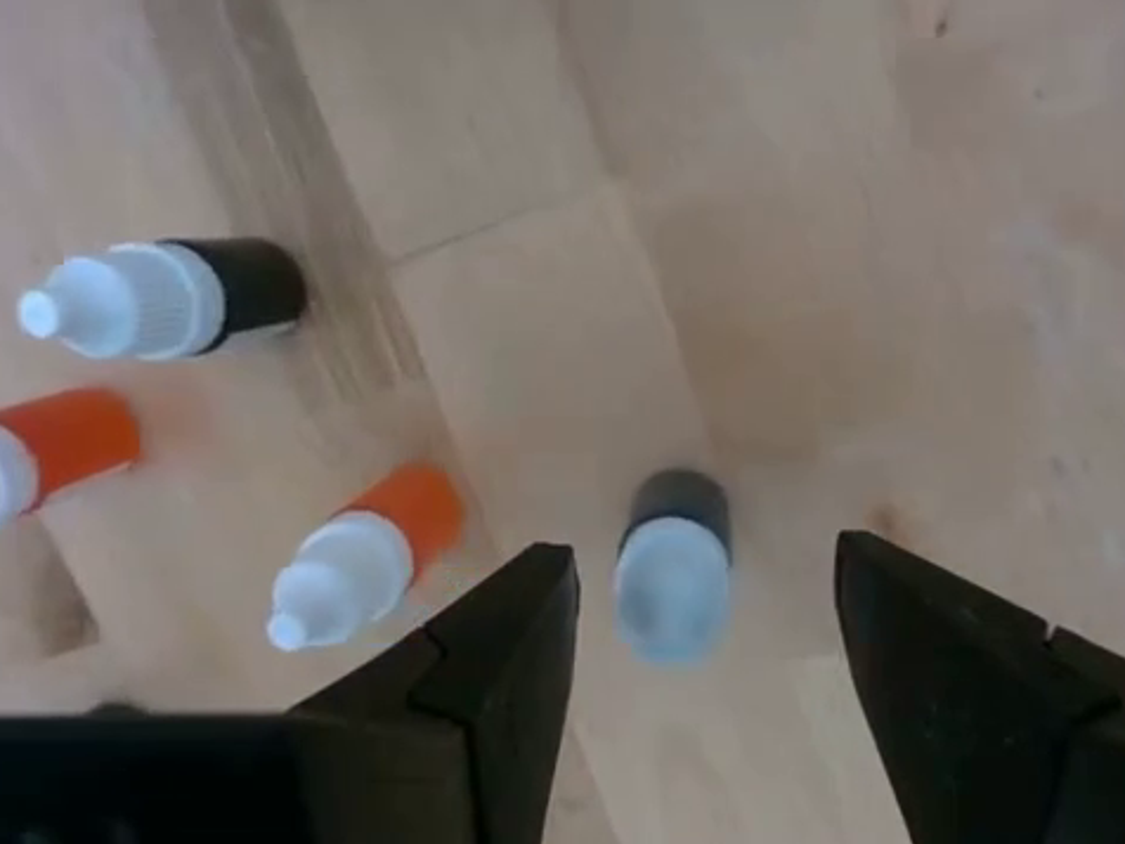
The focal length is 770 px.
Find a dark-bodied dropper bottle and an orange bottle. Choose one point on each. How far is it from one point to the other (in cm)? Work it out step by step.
Dark-bodied dropper bottle: at (166, 299), depth ≈ 11.0 cm
Orange bottle: at (350, 575), depth ≈ 11.3 cm
Gap in the image plane ≈ 4.8 cm
Depth gap = 11.3 - 11.0 = 0.3 cm
Total distance = √(gap in the image plane² + depth gap²) = √(4.8² + 0.3²) = 4.8 cm
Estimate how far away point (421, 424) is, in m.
0.15
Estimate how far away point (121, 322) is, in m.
0.10
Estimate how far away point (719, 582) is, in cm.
11.2
